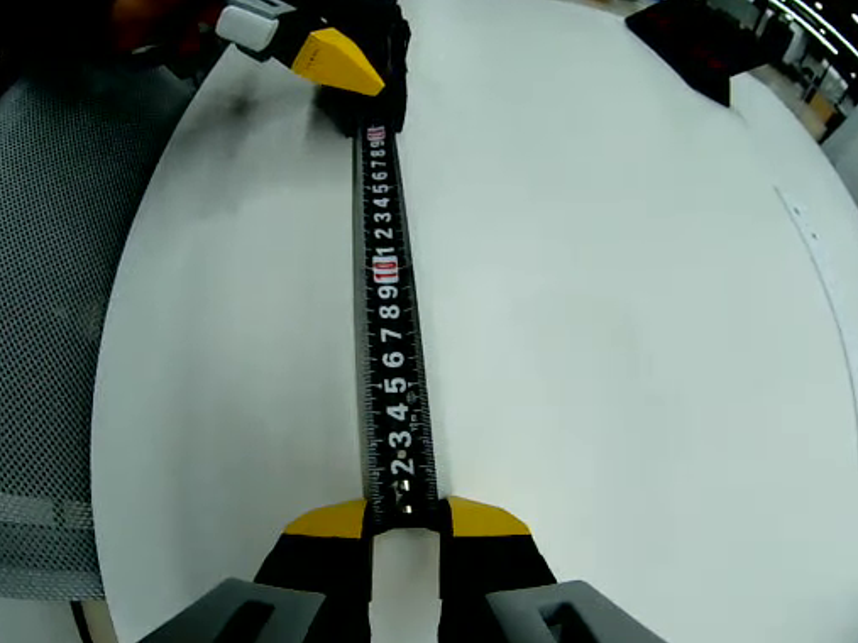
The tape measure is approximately 2.2 centimetres in width.
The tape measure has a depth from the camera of 11.1 centimetres.
